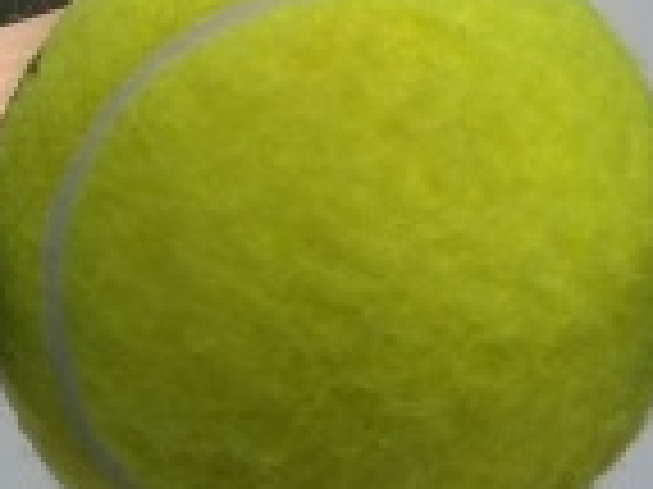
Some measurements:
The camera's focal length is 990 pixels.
- Figure out whether the point at 2,66 or the point at 568,450 is nearer the camera.
- The point at 568,450
- How far is the ball at 340,244 from where the picture was taken? Round it.
- 8 cm
- distance the point at 486,454 and the point at 253,239
Round it.
- 3 cm
- distance camera the point at 134,381
Round it.
- 8 cm
- Is the point at 486,454 more distant from the camera than 18 cm? Return a boolean.
- False
